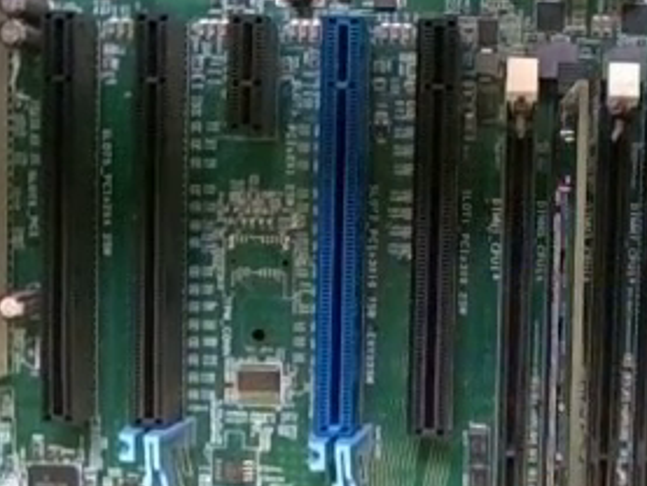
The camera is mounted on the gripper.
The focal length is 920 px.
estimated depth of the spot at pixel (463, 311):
20.2 cm.
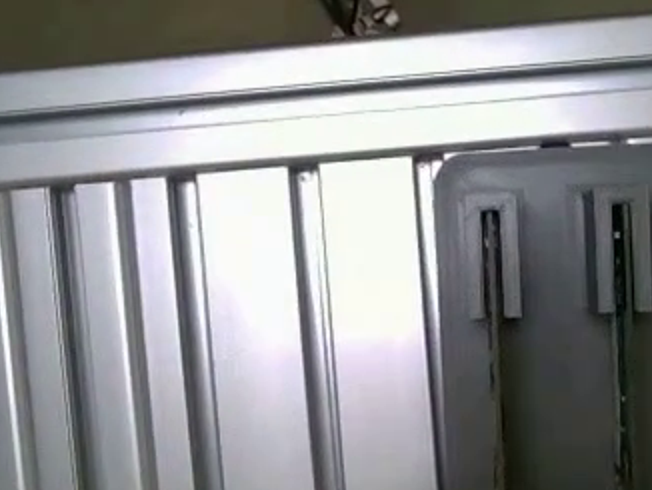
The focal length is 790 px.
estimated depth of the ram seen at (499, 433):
22.0 cm.
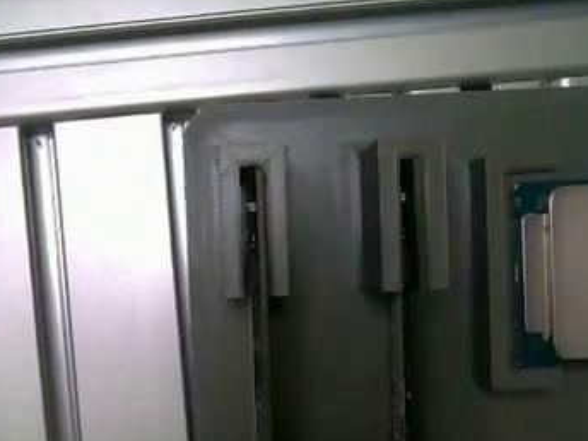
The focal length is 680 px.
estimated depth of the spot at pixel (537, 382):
17.0 cm.
